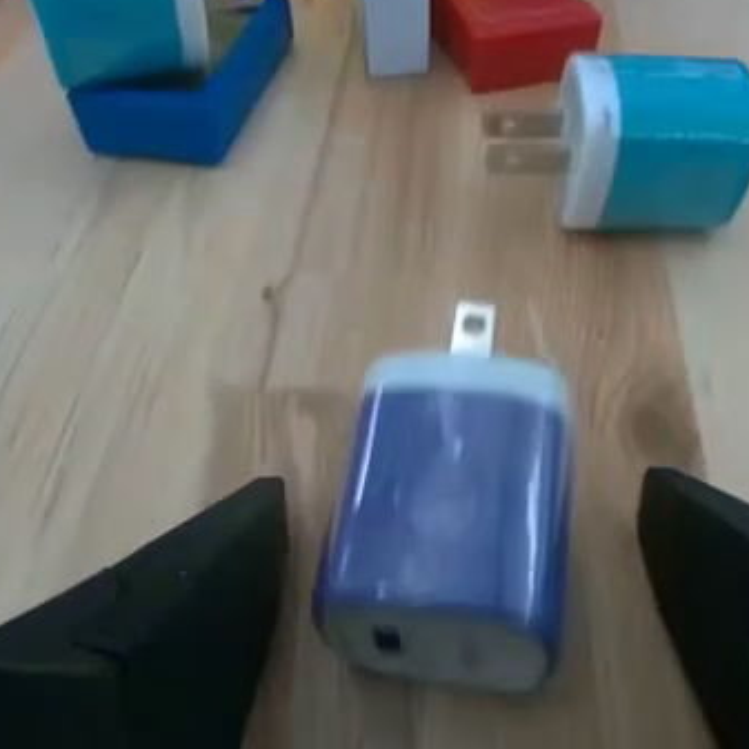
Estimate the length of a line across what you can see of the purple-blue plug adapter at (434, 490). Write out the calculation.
Real size ≈ 2.7 cm
Opposite edges: (347, 479), (569, 508)
Size in pixels = √((569 - 347)² + (508 - 479)²) = 224 px
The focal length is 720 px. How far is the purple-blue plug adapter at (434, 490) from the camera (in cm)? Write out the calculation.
Depth = focal length × real size / size in pixels = 720 × 2.7 / 224 = 8.7 cm
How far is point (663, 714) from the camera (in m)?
0.096
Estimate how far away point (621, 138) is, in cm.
13.2
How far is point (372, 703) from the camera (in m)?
0.097
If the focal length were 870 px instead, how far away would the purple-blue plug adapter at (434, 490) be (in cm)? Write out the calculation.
Depth = focal length × real size / size in pixels = 870 × 2.7 / 224 = 10.5 cm
